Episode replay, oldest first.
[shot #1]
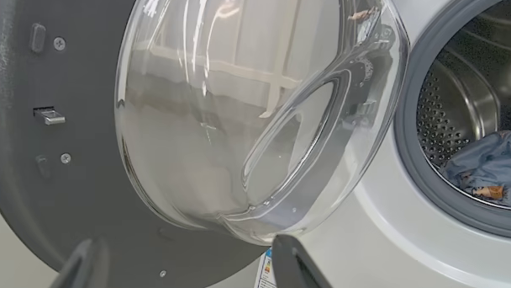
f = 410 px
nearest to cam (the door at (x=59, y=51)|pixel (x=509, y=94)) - the door at (x=59, y=51)
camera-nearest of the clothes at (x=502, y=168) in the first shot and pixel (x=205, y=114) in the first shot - pixel (x=205, y=114) in the first shot
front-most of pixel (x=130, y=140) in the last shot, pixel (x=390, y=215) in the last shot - pixel (x=130, y=140) in the last shot
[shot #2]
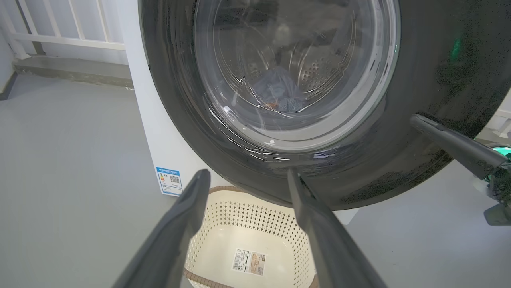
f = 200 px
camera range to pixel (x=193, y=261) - 17.6 inches
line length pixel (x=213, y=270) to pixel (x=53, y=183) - 23.3 inches
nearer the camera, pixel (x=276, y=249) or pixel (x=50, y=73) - pixel (x=276, y=249)
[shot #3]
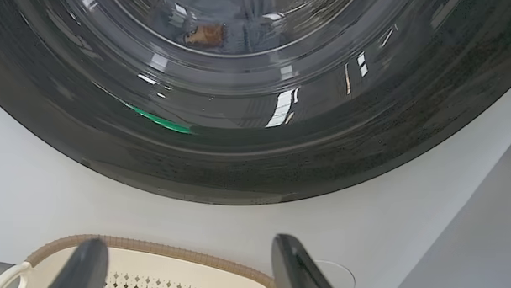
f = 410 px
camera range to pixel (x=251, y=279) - 16.9 inches
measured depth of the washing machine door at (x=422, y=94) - 12.5 inches
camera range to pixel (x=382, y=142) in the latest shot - 13.3 inches
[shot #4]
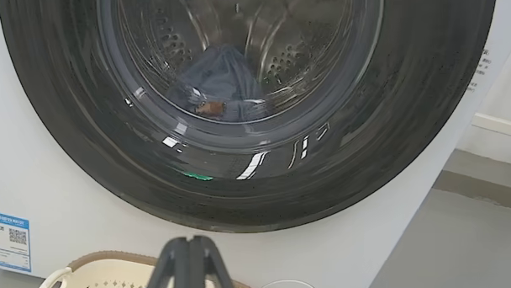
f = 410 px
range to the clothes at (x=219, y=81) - 19.4 inches
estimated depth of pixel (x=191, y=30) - 18.4 inches
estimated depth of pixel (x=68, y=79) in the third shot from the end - 46.4 inches
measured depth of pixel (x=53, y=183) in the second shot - 23.6 inches
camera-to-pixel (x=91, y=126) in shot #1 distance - 10.7 inches
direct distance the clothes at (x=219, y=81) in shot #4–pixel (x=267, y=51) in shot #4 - 2.6 inches
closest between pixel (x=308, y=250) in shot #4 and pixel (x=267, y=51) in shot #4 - pixel (x=267, y=51) in shot #4
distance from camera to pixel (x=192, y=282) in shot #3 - 17.4 inches
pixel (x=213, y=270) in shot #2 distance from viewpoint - 18.0 inches
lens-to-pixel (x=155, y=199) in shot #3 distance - 16.5 inches
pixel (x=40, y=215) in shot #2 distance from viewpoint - 20.0 inches
